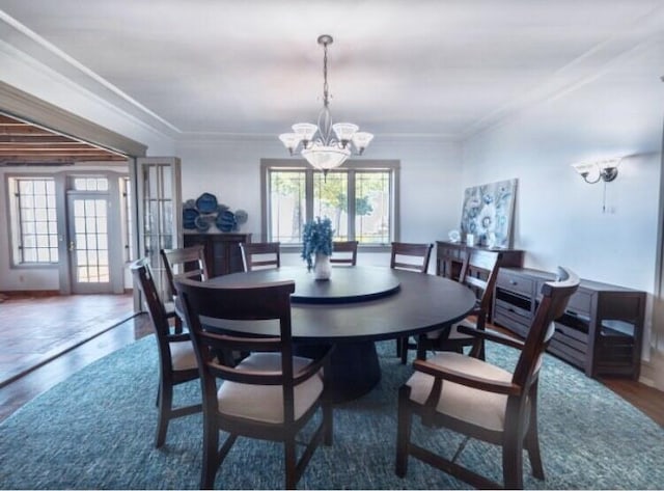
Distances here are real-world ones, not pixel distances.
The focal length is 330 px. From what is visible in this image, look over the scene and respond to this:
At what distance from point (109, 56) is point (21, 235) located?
510 cm

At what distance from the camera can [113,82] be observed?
3.12 meters

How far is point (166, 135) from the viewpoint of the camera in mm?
4969

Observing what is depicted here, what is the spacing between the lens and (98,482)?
5.11 feet

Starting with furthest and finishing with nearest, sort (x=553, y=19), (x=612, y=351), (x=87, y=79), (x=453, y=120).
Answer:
(x=453, y=120)
(x=87, y=79)
(x=612, y=351)
(x=553, y=19)

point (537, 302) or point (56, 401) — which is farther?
point (537, 302)

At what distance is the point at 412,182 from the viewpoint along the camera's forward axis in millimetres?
5383

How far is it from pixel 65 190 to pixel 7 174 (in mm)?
947

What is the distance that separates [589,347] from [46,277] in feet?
25.5

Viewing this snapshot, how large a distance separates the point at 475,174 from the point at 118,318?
5.33 meters

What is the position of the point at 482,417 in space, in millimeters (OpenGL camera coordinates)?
(608, -693, -1335)

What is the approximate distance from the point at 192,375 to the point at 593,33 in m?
3.40

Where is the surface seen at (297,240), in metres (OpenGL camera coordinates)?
(-0.58, 0.09, -5.50)

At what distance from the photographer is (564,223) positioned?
3260mm

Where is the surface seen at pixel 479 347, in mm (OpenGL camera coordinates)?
(919, -632, -2061)

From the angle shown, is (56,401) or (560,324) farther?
(560,324)

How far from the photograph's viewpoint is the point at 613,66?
2723 millimetres

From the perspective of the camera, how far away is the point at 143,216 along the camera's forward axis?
4.32m

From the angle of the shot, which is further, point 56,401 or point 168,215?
point 168,215

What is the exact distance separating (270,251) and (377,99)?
1.98 metres

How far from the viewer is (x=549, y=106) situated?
11.4 feet

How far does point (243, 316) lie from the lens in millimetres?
1172

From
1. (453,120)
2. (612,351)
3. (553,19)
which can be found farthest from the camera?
(453,120)
